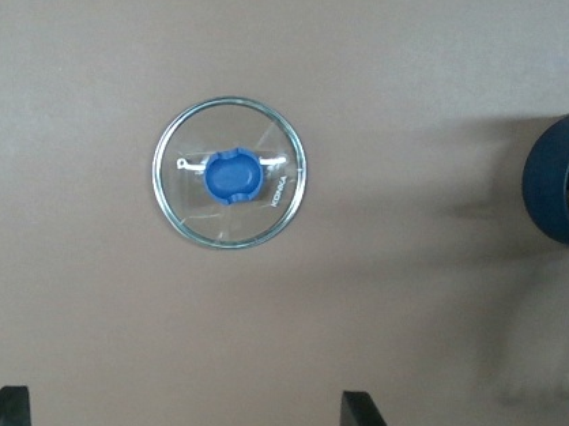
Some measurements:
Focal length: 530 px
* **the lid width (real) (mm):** 173
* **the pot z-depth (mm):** 538
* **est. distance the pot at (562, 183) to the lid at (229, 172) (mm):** 343
